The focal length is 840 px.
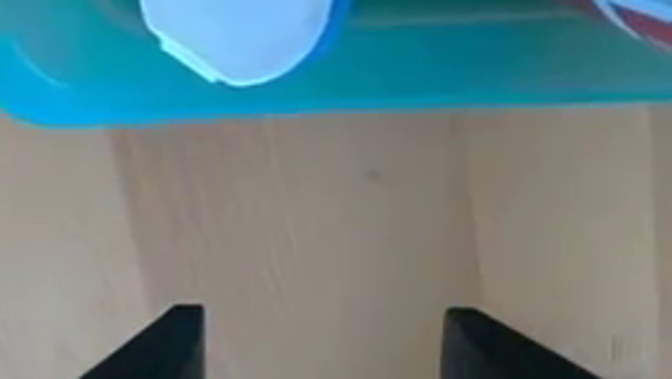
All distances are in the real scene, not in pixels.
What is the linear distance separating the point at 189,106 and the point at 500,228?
0.354 ft

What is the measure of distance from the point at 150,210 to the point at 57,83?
0.077 m

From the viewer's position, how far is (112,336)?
24.4 cm

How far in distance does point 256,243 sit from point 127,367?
15.1cm

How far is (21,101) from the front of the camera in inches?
6.09

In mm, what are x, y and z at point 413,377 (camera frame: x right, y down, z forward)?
(22, 55, 247)

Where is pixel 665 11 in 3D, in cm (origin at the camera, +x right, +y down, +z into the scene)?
(4.0, -2.2, 10.7)

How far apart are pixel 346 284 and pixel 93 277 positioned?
73mm

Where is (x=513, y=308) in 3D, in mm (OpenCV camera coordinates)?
(49, 33, 239)

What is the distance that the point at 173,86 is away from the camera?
0.162m

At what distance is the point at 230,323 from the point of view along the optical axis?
0.242m

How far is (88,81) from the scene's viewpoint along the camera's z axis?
0.531 feet

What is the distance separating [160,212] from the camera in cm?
23.1

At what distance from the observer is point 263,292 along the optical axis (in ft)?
0.784

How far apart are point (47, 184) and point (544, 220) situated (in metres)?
0.137

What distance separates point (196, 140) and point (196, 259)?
35mm

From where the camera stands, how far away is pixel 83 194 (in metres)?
0.230

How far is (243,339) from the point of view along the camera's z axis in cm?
24.4
